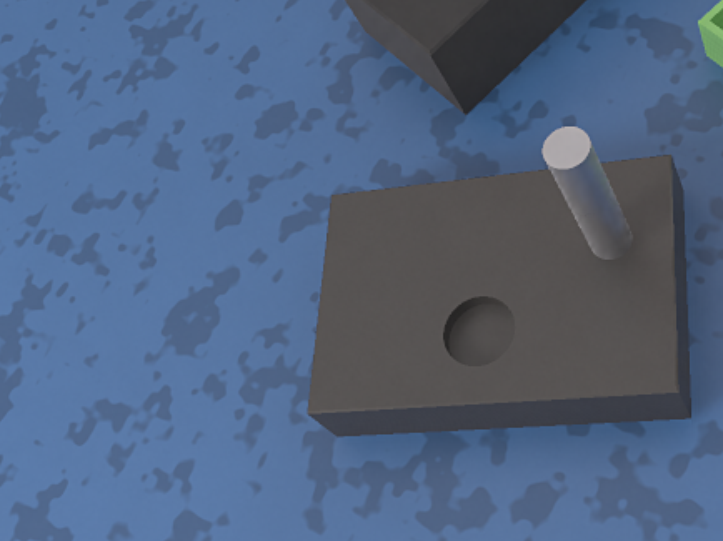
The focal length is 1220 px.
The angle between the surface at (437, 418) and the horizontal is 90 degrees.
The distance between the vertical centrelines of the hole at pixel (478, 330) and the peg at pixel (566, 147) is 3.9 centimetres.
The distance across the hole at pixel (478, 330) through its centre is 1.9 centimetres.
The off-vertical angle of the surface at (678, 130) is 90 degrees.
